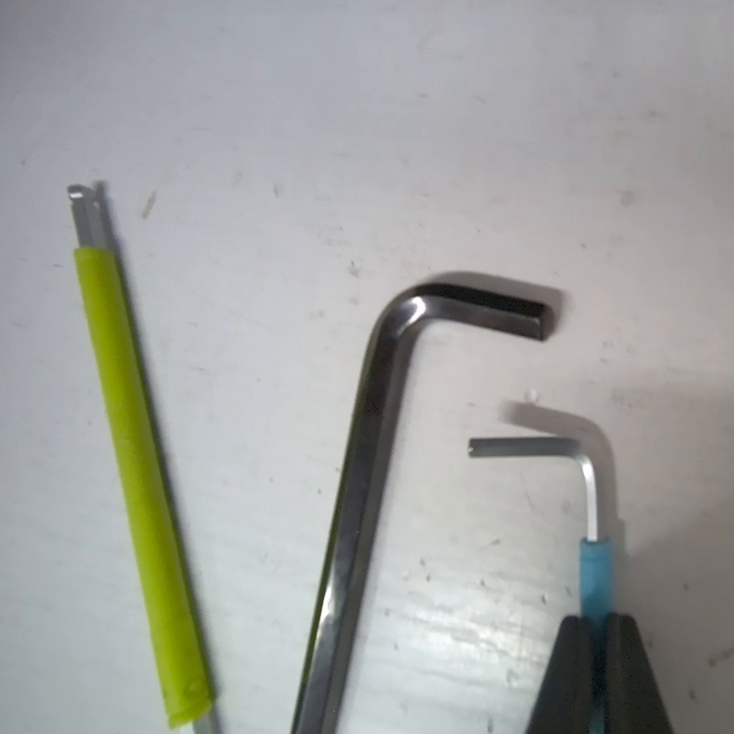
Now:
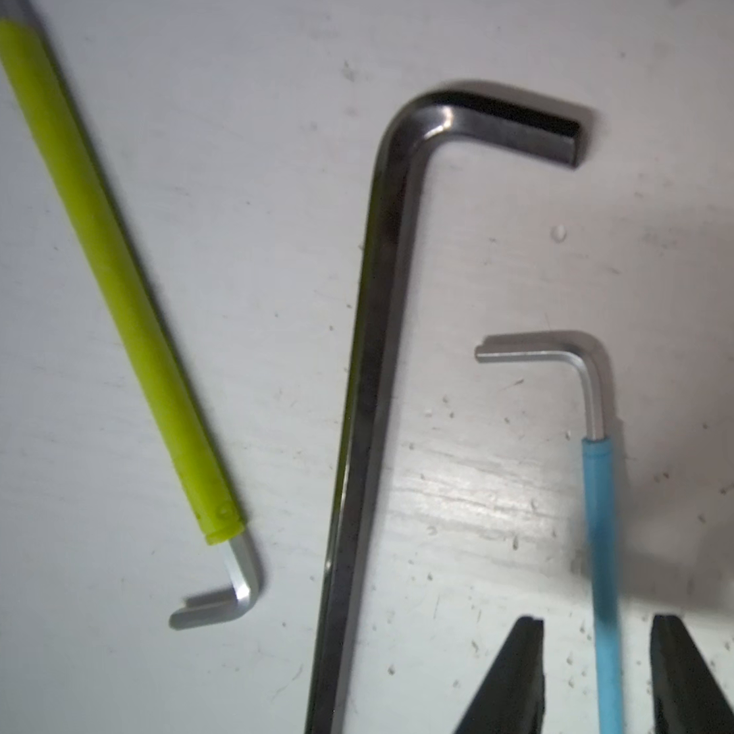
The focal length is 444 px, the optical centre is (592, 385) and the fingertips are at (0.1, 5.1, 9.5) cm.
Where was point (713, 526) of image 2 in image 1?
[706, 705]
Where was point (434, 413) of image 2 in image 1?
[411, 576]
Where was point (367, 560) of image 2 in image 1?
out of view
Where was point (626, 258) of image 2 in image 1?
[595, 417]
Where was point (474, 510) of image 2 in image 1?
[448, 684]
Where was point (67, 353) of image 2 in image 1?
[77, 519]
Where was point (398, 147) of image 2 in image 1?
[388, 329]
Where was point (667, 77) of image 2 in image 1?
[623, 262]
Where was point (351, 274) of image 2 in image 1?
[340, 440]
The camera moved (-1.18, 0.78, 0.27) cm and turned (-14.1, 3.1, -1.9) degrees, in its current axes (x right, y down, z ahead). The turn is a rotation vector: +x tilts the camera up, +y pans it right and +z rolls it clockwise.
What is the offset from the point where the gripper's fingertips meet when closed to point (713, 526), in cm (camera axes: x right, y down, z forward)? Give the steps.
Match in image 1: (706, 705)
Lens distortion: small
With the camera's turn undone = (706, 705) rotated by (14.1, -3.1, 1.9) degrees = (660, 562)
Parallax in x = 660 - 713 = -53 px
Pixels from centre = 660 - 592 = 68 px
Depth = (focal length * move right - pixels from centre * move ahead) / parallax = (444 * (-1.18) - 68 * 0.27) / (-53) = (-523.92 - 18.36) / (-53) = -542.28 / (-53) = 10.2 cm
Right of the camera: about 2.8 cm
Down from the camera: about 3.0 cm
Offset = (right, down, depth) - fingertips = (2.8, 3.0, 10.2) - (0.1, 5.1, 9.5) = (2.7, -2.1, 0.7) cm
Would closing now pinch that exact spot? no
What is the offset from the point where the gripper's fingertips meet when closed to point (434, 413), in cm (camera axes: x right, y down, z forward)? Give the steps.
Match in image 1: (411, 576)
Lens distortion: small
With the camera's turn undone = (411, 576) rotated by (14.1, -3.1, 1.9) degrees = (392, 454)
Parallax in x = 392 - 434 = -42 px
Pixels from centre = 392 - 592 = -200 px
Depth = (focal length * move right - pixels from centre * move ahead) / parallax = (444 * (-1.18) - (-200) * 0.27) / (-42) = (-523.92 - (-54)) / (-42) = -469.92 / (-42) = 11.2 cm
Right of the camera = (x - centre x) * depth / focal length = (434 - 592) * 11.2 / 444 = -4.0 cm
Down from the camera = (y - centre y) * depth / focal length = (413 - 385) * 11.2 / 444 = 0.7 cm
Offset = (right, down, depth) - fingertips = (-4.0, 0.7, 11.2) - (0.1, 5.1, 9.5) = (-4.1, -4.4, 1.7) cm
Would closing now pinch that exact spot? no
